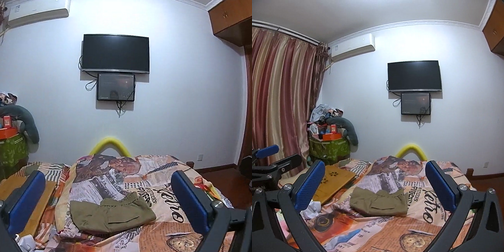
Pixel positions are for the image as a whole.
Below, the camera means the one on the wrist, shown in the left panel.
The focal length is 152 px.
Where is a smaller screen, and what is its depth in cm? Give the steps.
Location: (116, 87)
Edge pixels: (97, 86), (134, 88)
Apparent span = √((134 - 97)² + (88 - 86)²) = 37 px
True span ≈ 39.8 cm
Distance from the camera = focal length · true span / apparent span = 152 · 39.8 / 37 = 163.5 cm
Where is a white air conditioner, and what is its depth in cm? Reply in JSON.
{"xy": [38, 10], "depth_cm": 127.1}
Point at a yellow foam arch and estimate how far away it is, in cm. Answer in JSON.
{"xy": [111, 141], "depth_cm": 172.0}
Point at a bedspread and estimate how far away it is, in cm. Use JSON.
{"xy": [169, 249], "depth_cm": 32.3}
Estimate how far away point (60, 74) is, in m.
1.590
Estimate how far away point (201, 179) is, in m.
0.698
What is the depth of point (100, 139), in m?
1.742
